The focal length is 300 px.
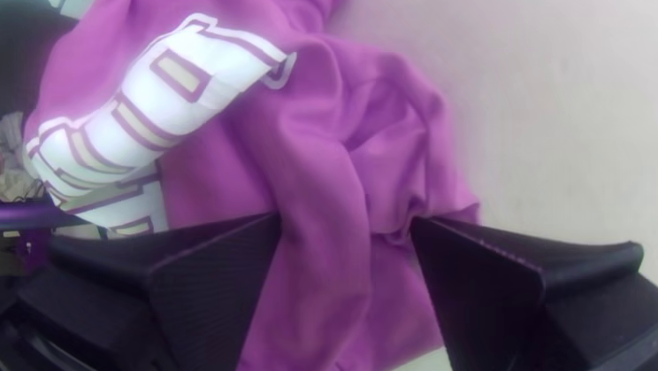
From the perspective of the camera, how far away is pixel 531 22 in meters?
0.094

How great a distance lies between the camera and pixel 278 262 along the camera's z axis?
106 mm

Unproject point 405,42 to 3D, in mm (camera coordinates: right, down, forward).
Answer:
(34, -62, 121)

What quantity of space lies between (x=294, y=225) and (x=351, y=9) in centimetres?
10.6

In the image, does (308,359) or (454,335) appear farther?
(308,359)

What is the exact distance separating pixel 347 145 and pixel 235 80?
0.040 meters

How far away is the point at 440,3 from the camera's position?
4.38 inches

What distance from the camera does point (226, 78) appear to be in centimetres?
7.2

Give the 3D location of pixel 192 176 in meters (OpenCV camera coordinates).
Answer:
(-0.048, -0.002, 0.099)

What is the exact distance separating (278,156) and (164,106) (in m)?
0.037

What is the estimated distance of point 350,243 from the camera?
0.308ft

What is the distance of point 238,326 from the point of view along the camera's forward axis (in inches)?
3.02

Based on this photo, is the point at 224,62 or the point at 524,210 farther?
the point at 524,210

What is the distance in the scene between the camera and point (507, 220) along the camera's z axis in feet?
0.359

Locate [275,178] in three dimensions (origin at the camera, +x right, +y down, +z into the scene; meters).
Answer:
(-0.017, -0.002, 0.095)

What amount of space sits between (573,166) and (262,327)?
142 mm

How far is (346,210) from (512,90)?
83 millimetres

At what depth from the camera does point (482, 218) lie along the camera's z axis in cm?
11.4

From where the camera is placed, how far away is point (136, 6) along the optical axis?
87 millimetres

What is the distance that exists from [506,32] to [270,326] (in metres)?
0.155

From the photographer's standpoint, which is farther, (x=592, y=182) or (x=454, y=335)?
(x=592, y=182)
